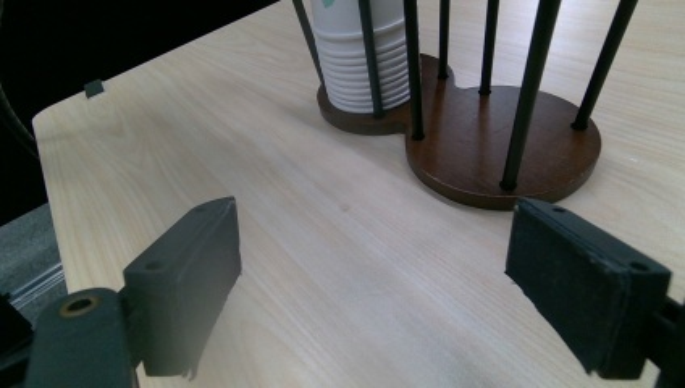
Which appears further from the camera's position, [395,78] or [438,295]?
[395,78]

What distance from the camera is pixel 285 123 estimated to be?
284mm

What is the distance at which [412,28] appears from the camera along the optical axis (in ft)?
0.573

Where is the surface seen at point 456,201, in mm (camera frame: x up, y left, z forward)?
(-4, -62, 191)

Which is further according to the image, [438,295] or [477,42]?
[477,42]

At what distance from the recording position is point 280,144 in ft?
0.868

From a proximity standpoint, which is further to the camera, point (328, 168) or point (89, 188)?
point (89, 188)

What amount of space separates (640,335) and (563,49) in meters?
0.288

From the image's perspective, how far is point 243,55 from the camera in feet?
1.333

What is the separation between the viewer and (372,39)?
20.6 cm

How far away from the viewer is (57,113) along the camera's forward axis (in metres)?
0.400

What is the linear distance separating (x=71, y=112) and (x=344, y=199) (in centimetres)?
36.9

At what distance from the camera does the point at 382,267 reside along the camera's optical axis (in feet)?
0.568

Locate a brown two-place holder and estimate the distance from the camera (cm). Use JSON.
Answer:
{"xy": [501, 138], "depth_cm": 20.6}

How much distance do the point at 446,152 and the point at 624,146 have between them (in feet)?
0.323

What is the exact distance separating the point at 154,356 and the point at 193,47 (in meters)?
0.483

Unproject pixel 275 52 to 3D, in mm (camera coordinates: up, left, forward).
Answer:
(158, 74, 392)

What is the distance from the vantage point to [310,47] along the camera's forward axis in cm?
26.3
